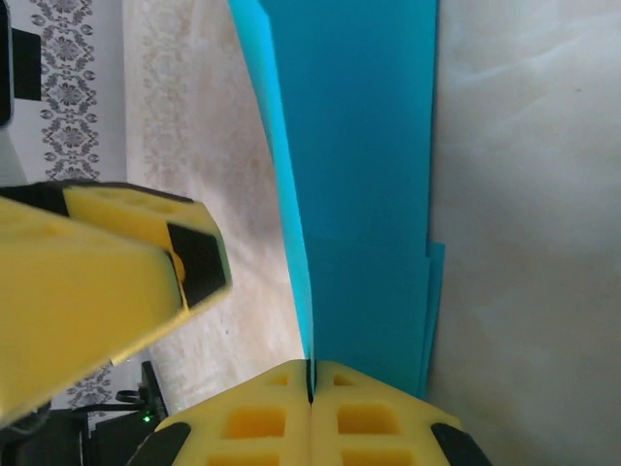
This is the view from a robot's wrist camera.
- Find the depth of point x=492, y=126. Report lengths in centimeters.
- 7.5 centimeters
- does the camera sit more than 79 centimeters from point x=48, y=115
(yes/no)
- No
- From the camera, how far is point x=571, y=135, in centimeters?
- 6.3 centimeters
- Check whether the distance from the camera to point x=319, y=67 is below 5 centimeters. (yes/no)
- No
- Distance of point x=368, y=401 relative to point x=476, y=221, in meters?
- 0.043 meters
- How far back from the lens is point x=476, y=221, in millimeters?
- 80 millimeters
